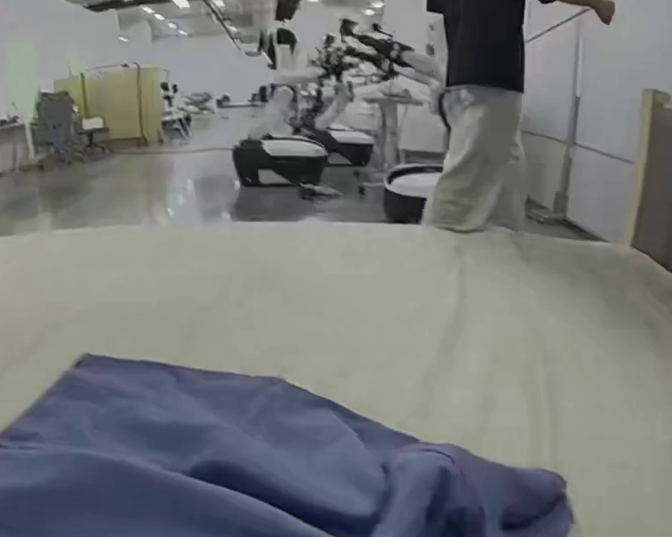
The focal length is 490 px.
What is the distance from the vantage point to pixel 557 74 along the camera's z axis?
10.477 ft

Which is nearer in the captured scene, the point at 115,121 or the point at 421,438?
the point at 421,438

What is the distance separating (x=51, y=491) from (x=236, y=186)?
3.946 m

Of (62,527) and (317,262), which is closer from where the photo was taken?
(62,527)

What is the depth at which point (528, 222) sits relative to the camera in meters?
3.156

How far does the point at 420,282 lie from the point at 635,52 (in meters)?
2.612

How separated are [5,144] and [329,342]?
7136 mm

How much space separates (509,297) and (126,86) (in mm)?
7743

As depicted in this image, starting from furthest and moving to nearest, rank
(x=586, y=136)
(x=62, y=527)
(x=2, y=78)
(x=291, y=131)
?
(x=2, y=78)
(x=291, y=131)
(x=586, y=136)
(x=62, y=527)

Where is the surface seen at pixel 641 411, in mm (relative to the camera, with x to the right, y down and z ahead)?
(310, 123, 424)

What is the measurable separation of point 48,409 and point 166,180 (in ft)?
14.928

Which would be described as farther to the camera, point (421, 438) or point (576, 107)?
point (576, 107)

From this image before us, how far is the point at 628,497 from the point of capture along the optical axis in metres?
0.314

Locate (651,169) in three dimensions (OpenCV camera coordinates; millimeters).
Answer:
(712, -259, 986)

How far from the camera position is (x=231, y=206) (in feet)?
11.081

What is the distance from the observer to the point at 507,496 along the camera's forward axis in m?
0.250

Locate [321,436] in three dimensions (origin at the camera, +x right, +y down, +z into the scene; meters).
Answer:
(-0.009, 0.120, 0.338)

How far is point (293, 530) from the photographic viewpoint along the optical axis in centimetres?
25.4

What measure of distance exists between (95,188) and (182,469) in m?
4.800

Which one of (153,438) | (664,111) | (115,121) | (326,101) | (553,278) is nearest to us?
(153,438)

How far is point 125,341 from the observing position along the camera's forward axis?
0.501m

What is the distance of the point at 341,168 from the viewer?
4677 millimetres

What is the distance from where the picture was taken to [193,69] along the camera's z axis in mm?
7246
